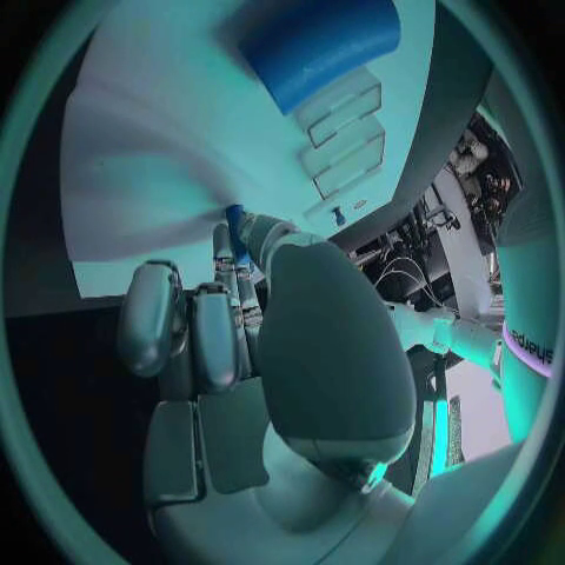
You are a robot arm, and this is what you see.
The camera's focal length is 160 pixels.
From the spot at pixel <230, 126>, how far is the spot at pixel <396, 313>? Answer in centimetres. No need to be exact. 44 cm.
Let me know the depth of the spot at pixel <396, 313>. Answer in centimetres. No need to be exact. 33 cm.
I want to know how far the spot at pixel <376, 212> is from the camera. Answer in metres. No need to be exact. 0.31 m.
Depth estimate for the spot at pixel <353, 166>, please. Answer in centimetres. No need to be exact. 12 cm.
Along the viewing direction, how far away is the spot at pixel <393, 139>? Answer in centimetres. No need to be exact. 12 cm.
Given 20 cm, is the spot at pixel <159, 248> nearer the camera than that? Yes.
